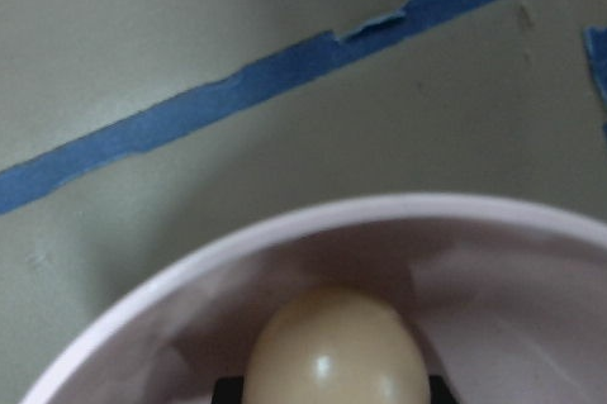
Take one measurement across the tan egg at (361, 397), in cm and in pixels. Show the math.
Real size ~ 4.2 cm
Opposite edges: (242, 397), (430, 397)
Size in the image = 430 - 242 = 188 px
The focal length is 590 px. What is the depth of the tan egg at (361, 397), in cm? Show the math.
Depth = focal length * real size / size in the image = 590 * 4.2 / 188 = 13.2 cm
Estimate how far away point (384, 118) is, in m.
0.154
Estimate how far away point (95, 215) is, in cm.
15.3
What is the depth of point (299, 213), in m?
0.155
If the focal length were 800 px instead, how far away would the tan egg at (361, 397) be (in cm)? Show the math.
Depth = focal length * real size / size in the image = 800 * 4.2 / 188 = 17.9 cm
